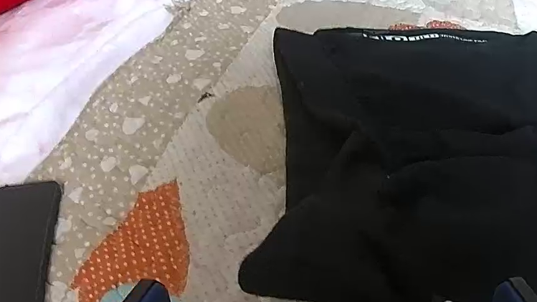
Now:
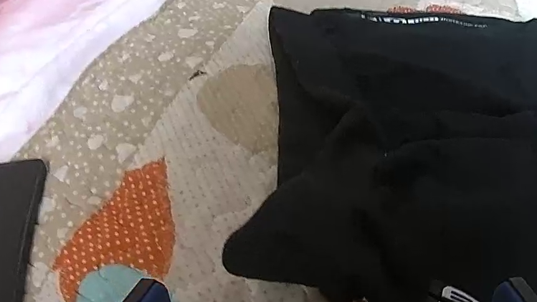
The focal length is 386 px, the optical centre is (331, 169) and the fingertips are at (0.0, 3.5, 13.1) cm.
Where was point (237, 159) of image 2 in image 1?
[247, 181]
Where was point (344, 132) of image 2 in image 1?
[349, 155]
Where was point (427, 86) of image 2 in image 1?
[429, 105]
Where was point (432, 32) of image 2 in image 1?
[433, 49]
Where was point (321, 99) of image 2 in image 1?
[325, 120]
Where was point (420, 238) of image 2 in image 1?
[423, 255]
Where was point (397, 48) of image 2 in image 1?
[398, 67]
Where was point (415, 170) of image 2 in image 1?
[418, 190]
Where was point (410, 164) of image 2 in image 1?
[412, 185]
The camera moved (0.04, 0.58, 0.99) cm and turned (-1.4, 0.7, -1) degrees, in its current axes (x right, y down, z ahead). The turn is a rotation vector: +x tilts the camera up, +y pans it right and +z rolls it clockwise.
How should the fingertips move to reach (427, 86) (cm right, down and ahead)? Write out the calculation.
Match in image 1: (429, 105)
Lens distortion: too large to triangulate
Depth ~ 24.3 cm
Right of the camera ~ 6.3 cm
Down from the camera ~ -5.4 cm
From the fingertips = (right, down, depth) - fingertips = (6.3, -5.4, 24.3) - (0.0, 3.5, 13.1) = (6.3, -8.9, 11.2) cm
Between the fingers? no
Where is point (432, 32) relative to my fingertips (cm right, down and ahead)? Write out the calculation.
Match in image 1: (433, 49)
Lens distortion: too large to triangulate
Depth ~ 30.8 cm
Right of the camera ~ 8.6 cm
Down from the camera ~ -11.8 cm
From the fingertips = (right, down, depth) - fingertips = (8.6, -11.8, 30.8) - (0.0, 3.5, 13.1) = (8.6, -15.3, 17.7) cm
Between the fingers? no
